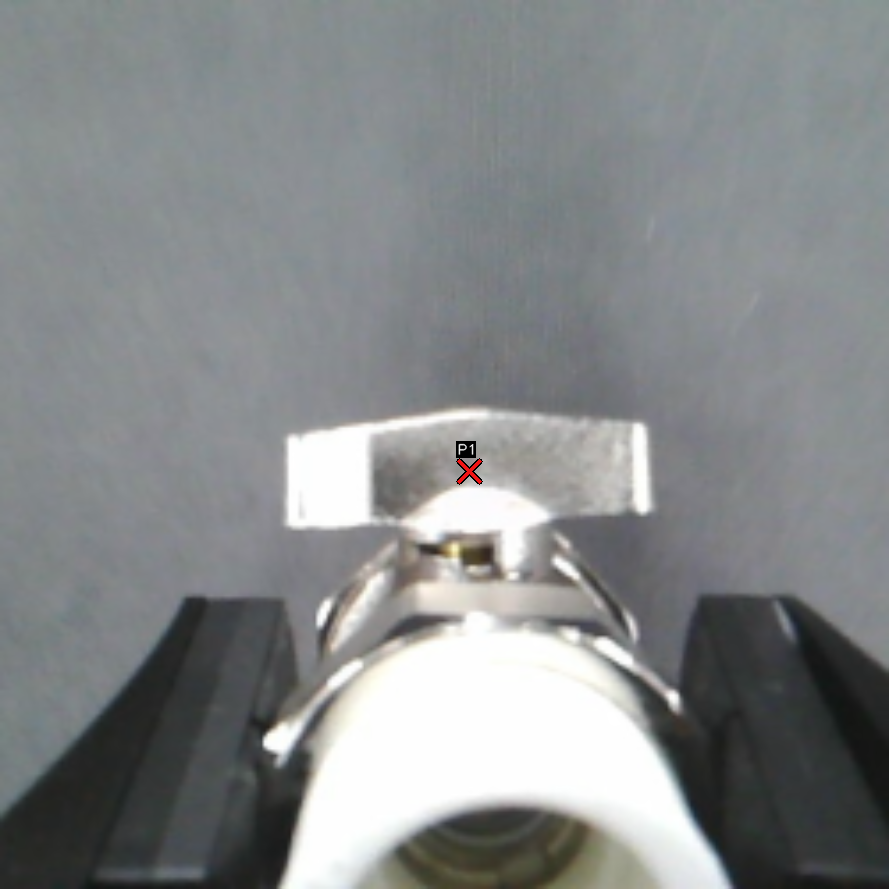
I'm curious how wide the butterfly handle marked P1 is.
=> Maybe 0.6 inches.
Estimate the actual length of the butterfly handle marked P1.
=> Best guess, 1.9 inches.
